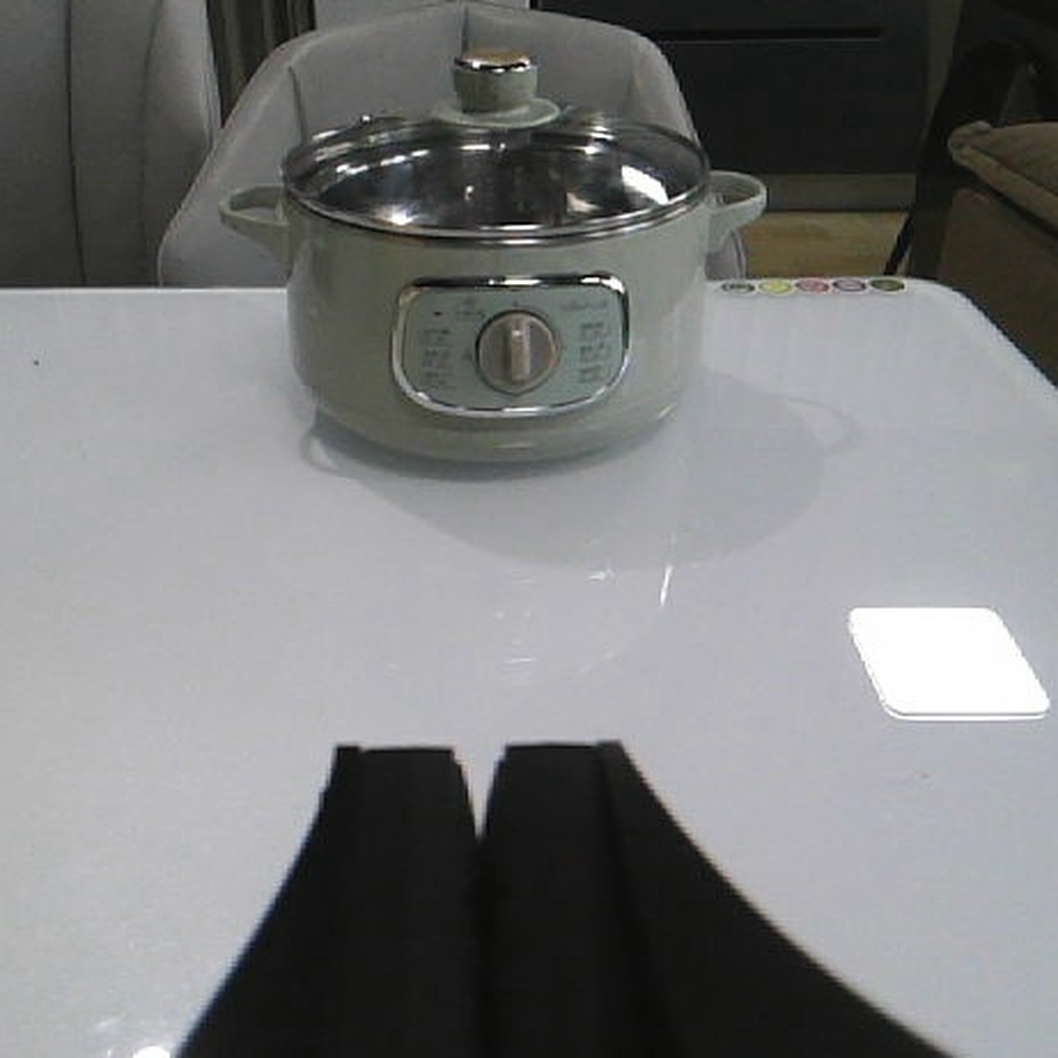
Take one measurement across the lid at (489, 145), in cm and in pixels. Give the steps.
Real size: about 22.5 cm
Opposite edges: (304, 145), (696, 145)
Size in pixels = 696 - 304 = 392 px
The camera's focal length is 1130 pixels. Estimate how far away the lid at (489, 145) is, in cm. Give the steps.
Depth = focal length * real size / size in pixels = 1130 * 22.5 / 392 = 64.9 cm
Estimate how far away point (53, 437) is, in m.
0.672
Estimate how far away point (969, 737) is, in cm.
45.4
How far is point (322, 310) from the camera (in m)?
0.601
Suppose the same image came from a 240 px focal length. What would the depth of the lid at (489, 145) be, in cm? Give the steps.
Depth = focal length * real size / size in pixels = 240 * 22.5 / 392 = 13.8 cm
